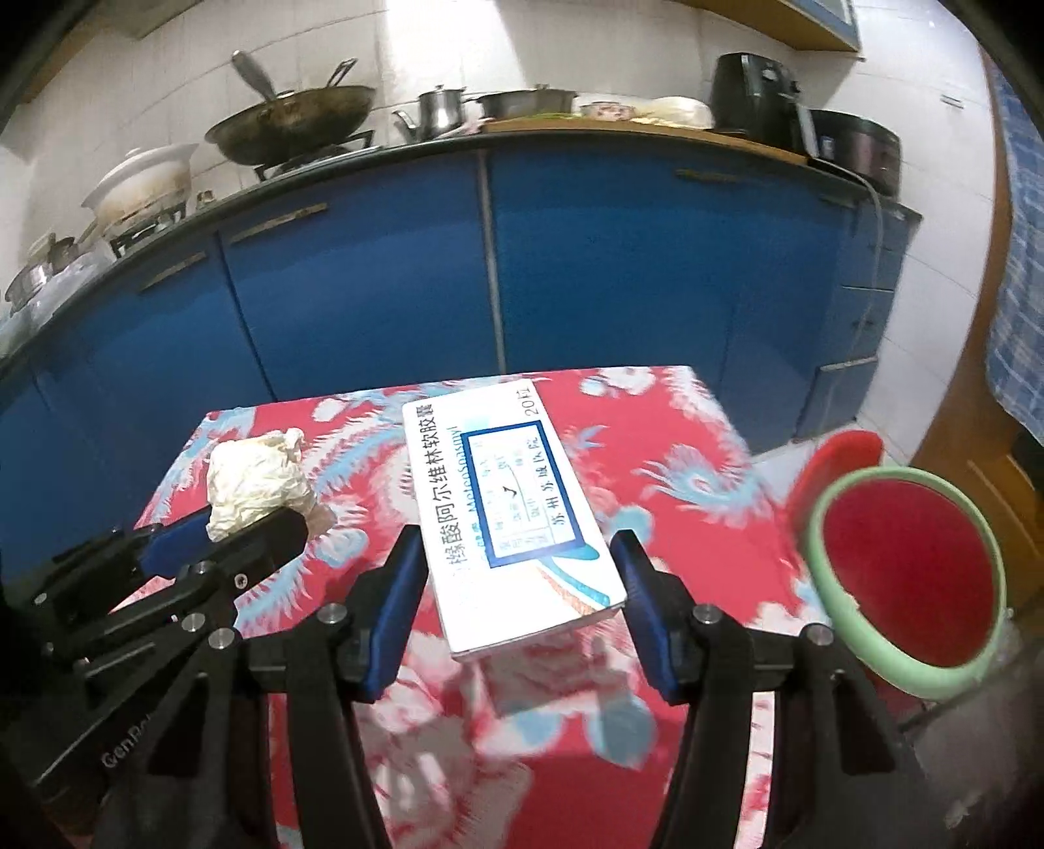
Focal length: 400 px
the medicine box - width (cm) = 5
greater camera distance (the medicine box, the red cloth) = red cloth
